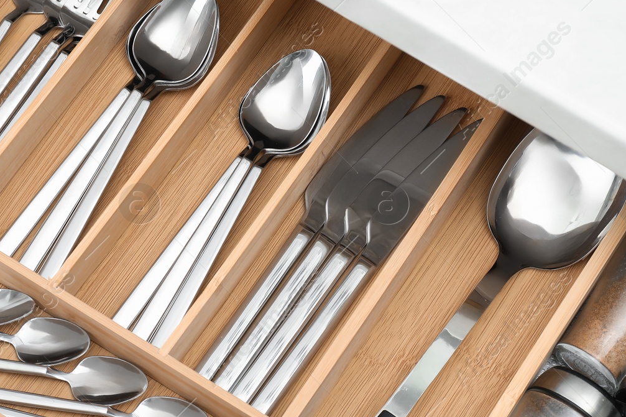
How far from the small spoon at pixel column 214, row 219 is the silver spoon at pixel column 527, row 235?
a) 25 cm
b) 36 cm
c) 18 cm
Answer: c) 18 cm
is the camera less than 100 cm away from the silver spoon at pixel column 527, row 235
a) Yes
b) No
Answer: a) Yes
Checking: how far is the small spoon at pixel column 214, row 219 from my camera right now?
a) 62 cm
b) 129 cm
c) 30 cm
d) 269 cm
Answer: a) 62 cm
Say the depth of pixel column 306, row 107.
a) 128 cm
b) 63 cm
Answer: b) 63 cm
